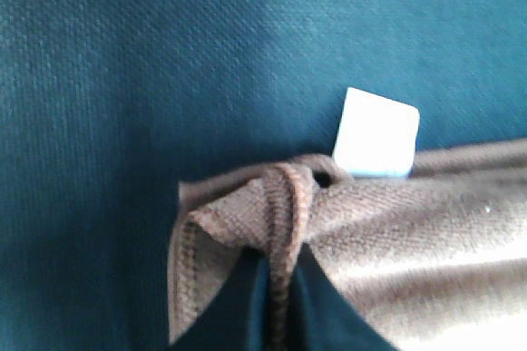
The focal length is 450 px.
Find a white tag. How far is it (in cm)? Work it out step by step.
Pixel: (375, 133)
Edge pixels: (368, 176), (386, 98)
Span in pixels = sqrt((386 - 368)^2 + (176 - 98)^2) = 80 px
Real span ≈ 2.7 cm
Depth = focal length * real span / span in pixels = 450 * 2.7 / 80 = 15.2 cm
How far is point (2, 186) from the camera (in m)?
0.126
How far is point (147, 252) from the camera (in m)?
0.139
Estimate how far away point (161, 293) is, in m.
0.142
